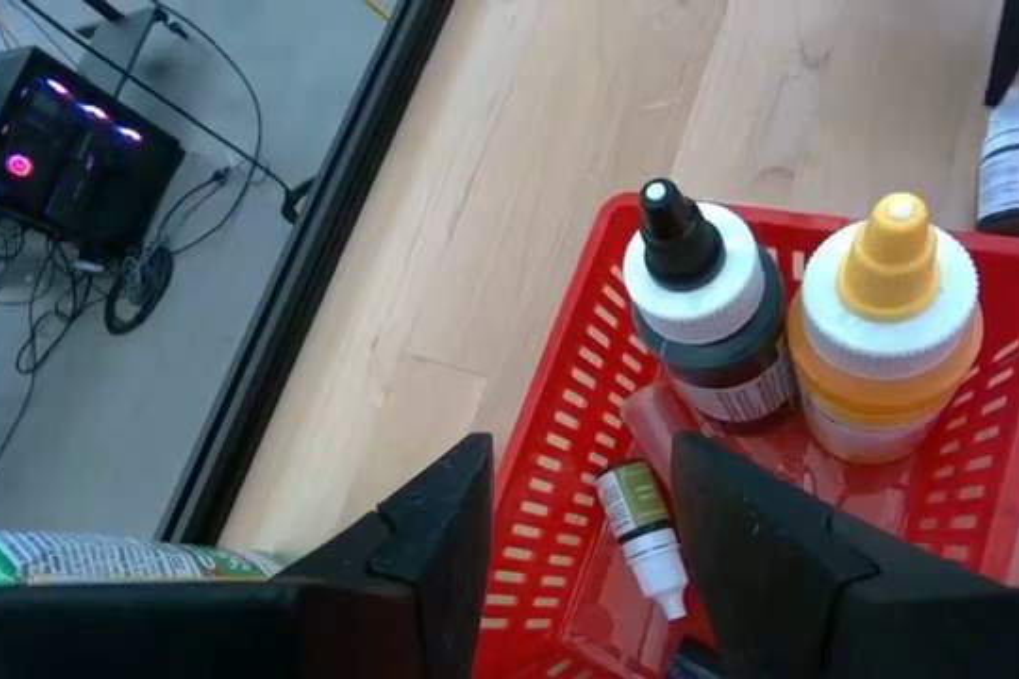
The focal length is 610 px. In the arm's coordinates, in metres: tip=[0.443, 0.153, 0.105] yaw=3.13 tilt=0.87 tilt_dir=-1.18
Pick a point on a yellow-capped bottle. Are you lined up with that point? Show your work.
Yellow-capped bottle: pixel (891, 323)
Where the gripper would land if lowered straight down: (690, 527)
Gap right in the image ≈ 0.054 m
Gap up in the image ≈ 0.017 m
Image right, in the arm's axes = (cos(yaw), sin(yaw)) = (cos(3.13), sin(3.13)) = (-1.000, 0.012)
Image up, in the arm's axes = (-sin(yaw), cos(yaw)) = (-0.012, -1.000)
Move = gap right · image right + gap up · image up = 0.054 · (-1.000, 0.012) + 0.017 · (-0.012, -1.000) = (-0.054, -0.016) m
New position = tip + move = (0.443, 0.153) + (-0.054, -0.016) = (0.389, 0.137) m
Distance to move = √((-0.054)² + (-0.016)²) = 0.056 m
Lined up (within 0.02 m)? 0.056 ≥ 0.02, so no
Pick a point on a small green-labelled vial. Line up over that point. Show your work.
Small green-labelled vial: pixel (640, 538)
Where the gripper would land if lowered straight down: (690, 527)
Gap right in the image ≈ -0.011 m
Gap up in the image ≈ -0.005 m
Image right, in the arm's axes = (cos(yaw), sin(yaw)) = (cos(3.13), sin(3.13)) = (-1.000, 0.012)
Image up, in the arm's axes = (-sin(yaw), cos(yaw)) = (-0.012, -1.000)
Move = gap right · image right + gap up · image up = -0.011 · (-1.000, 0.012) + (-0.005) · (-0.012, -1.000) = (0.011, 0.005) m
New position = tip + move = (0.443, 0.153) + (0.011, 0.005) = (0.454, 0.158) m
Distance to move = √(0.011² + 0.005²) = 0.012 m
Lined up before moving (within 0.02 m)? 0.012 < 0.02, so yes
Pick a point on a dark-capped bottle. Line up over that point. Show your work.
Dark-capped bottle: pixel (706, 323)
Where the gripper would land if lowered straight down: (690, 527)
Gap right in the image ≈ 0.024 m
Gap up in the image ≈ 0.025 m
Image right, in the arm's axes = (cos(yaw), sin(yaw)) = (cos(3.13), sin(3.13)) = (-1.000, 0.012)
Image up, in the arm's axes = (-sin(yaw), cos(yaw)) = (-0.012, -1.000)
Move = gap right · image right + gap up · image up = 0.024 · (-1.000, 0.012) + 0.025 · (-0.012, -1.000) = (-0.024, -0.025) m
New position = tip + move = (0.443, 0.153) + (-0.024, -0.025) = (0.419, 0.128) m
Distance to move = √((-0.024)² + (-0.025)²) = 0.035 m
Lined up before moving (within 0.02 m)? 0.035 ≥ 0.02, so no
